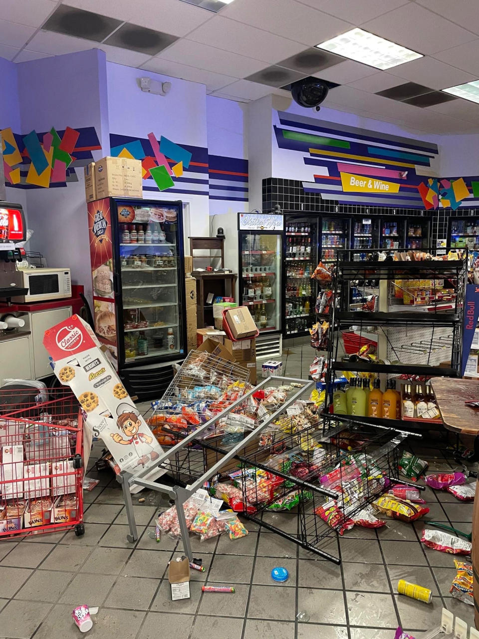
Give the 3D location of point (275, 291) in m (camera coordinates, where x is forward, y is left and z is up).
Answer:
(7.44, -0.57, 0.44)

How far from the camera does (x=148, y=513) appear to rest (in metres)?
3.09

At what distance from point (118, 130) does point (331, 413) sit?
13.9 feet

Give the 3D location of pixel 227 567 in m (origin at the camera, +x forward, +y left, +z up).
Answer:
(2.53, 0.06, -1.35)

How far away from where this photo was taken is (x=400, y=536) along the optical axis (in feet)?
9.14

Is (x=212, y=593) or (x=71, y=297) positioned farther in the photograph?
(x=71, y=297)

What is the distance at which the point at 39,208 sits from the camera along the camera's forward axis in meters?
5.84

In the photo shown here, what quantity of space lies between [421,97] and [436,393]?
6701 mm

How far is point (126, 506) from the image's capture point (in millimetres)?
2732

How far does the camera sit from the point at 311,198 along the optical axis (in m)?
7.89

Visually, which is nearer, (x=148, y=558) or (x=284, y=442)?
(x=148, y=558)

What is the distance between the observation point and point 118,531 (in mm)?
2893

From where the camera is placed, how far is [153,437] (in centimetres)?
353

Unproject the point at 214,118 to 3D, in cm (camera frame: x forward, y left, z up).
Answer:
(707, 38, 306)

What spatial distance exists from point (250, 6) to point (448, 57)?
2842 millimetres

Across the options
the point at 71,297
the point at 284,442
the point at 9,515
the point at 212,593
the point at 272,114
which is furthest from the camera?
the point at 272,114

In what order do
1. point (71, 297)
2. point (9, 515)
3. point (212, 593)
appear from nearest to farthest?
point (212, 593)
point (9, 515)
point (71, 297)

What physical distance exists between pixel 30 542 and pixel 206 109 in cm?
601

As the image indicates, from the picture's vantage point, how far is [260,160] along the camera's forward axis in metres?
7.43

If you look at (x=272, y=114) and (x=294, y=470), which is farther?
(x=272, y=114)

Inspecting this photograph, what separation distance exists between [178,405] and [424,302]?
2210 mm

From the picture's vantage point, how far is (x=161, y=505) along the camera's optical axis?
10.5 ft

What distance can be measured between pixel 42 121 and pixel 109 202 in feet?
5.36
